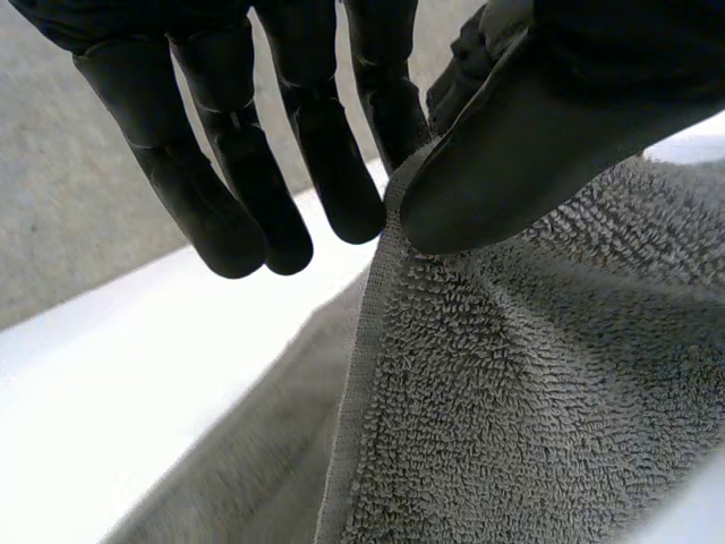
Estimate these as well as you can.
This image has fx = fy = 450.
For this image, determine the depth of point x=121, y=251. I need it in cm.

Depth: 61.0cm.

Where along the depth axis is point x=22, y=76, counting from the camera? I need it in cm.

Depth: 51.0cm.

What's nearer the camera in this picture, point x=344, y=256 or point x=66, y=282?

Point x=344, y=256 is in front.

